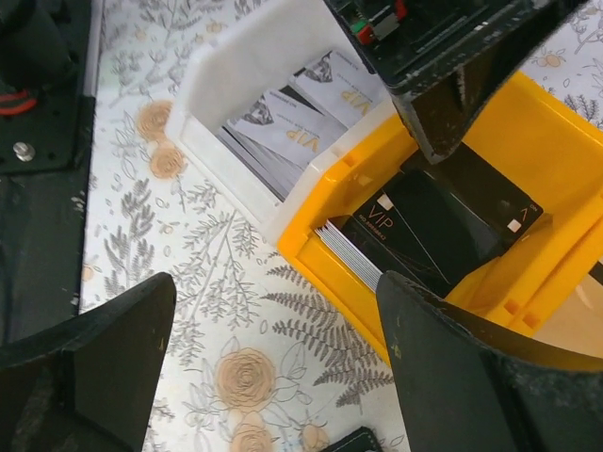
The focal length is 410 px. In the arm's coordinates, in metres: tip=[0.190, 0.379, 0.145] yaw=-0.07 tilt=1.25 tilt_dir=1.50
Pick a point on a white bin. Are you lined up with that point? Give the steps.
White bin: at (247, 61)
Where the gripper would land if it went straight down: (279, 331)
Offset right in the picture ≈ -0.023 m
Offset up in the picture ≈ 0.190 m
Picture right, in the arm's axes = (cos(yaw), sin(yaw)) = (cos(-0.07), sin(-0.07)) = (0.998, -0.070)
Picture up, in the arm's axes = (-sin(yaw), cos(yaw)) = (0.070, 0.998)
Move = offset right × picture right + offset up × picture up = -0.023 × (0.998, -0.070) + 0.190 × (0.070, 0.998) = (-0.010, 0.191) m
New position = tip + move = (0.190, 0.379) + (-0.010, 0.191) = (0.180, 0.570) m
Distance to move = √((-0.010)² + 0.191²) = 0.191 m
Lined up (within 0.02 m)? 0.191 ≥ 0.02, so no
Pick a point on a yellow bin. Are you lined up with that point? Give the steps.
Yellow bin: at (568, 165)
Where the gripper would land if it went straight down: (279, 331)
Offset right in the picture ≈ 0.184 m
Offset up in the picture ≈ 0.094 m
Picture right, in the arm's axes = (cos(yaw), sin(yaw)) = (cos(-0.07), sin(-0.07)) = (0.998, -0.070)
Picture up, in the arm's axes = (-sin(yaw), cos(yaw)) = (0.070, 0.998)
Move = offset right × picture right + offset up × picture up = 0.184 × (0.998, -0.070) + 0.094 × (0.070, 0.998) = (0.190, 0.081) m
New position = tip + move = (0.190, 0.379) + (0.190, 0.081) = (0.380, 0.460) m
Distance to move = √(0.190² + 0.081²) = 0.207 m
Lined up (within 0.02 m)? 0.207 ≥ 0.02, so no
